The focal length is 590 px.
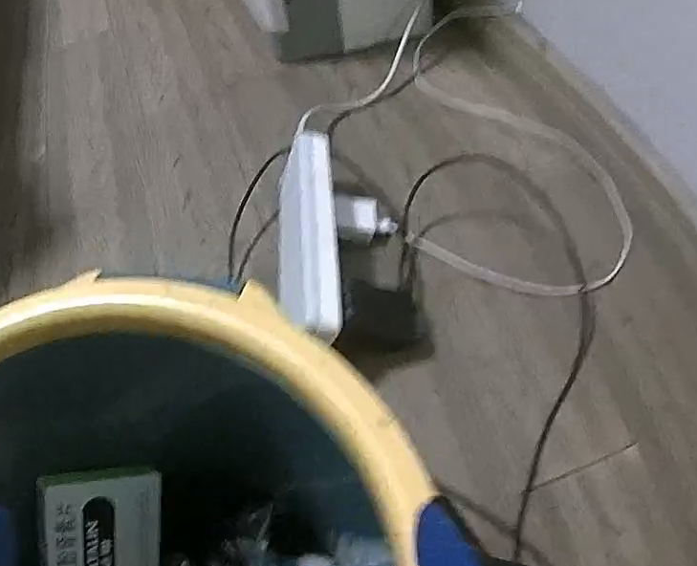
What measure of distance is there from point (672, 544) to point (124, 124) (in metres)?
0.760

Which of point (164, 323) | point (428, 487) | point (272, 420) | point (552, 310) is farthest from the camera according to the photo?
point (552, 310)

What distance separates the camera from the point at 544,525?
1.338ft

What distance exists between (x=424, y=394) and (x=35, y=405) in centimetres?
31.7

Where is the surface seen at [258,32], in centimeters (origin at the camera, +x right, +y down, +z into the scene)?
(-11.7, -37.8, 82.3)

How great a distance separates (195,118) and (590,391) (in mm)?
548

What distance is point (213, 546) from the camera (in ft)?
1.051

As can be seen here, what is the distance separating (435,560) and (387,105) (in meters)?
0.653

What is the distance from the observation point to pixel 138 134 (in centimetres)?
69.8

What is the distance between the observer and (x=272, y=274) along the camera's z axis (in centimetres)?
55.6

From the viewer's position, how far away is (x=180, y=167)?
2.141 ft

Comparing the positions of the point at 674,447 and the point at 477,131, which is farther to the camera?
the point at 477,131

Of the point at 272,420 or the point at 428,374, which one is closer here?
the point at 272,420

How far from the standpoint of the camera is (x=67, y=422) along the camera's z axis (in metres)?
0.254

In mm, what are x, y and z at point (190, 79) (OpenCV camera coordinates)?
(-204, -285, 759)

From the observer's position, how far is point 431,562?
0.101m

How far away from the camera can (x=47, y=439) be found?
0.836 feet

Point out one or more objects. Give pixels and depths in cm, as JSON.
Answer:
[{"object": "power strip", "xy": [308, 228], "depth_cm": 50.1}, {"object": "bin", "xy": [114, 315], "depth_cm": 21.7}, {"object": "box", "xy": [99, 563], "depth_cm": 28.7}]
